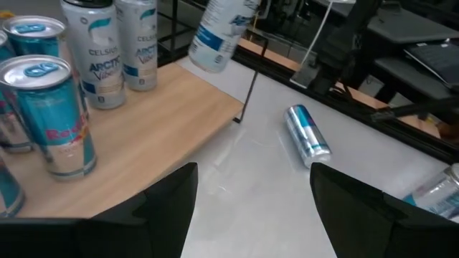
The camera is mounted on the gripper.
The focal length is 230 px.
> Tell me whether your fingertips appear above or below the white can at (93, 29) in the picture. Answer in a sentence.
In the picture, the fingertips are below the white can at (93, 29).
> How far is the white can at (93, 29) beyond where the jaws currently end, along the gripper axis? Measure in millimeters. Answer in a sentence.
In the gripper's forward direction, the gap from the tips to the white can at (93, 29) measures 199 millimeters.
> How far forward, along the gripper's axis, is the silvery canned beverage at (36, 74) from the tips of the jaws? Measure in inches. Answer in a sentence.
Moving straight along its axis, the tool tip reaches the level of the silvery canned beverage at (36, 74) after 3.9 inches.
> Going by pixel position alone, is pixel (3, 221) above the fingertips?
No.
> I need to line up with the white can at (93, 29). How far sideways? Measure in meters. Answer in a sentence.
Taken left-right from the claw, the white can at (93, 29) is located 0.173 meters to the left.
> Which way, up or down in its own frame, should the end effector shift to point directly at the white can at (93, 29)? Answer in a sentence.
To aim directly at the white can at (93, 29), the end effector must shift, in its own frame, up.
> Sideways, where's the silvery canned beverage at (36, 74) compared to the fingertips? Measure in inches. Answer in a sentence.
The TCP must translate sideways to align with the silvery canned beverage at (36, 74), by 6.8 inches to the left.
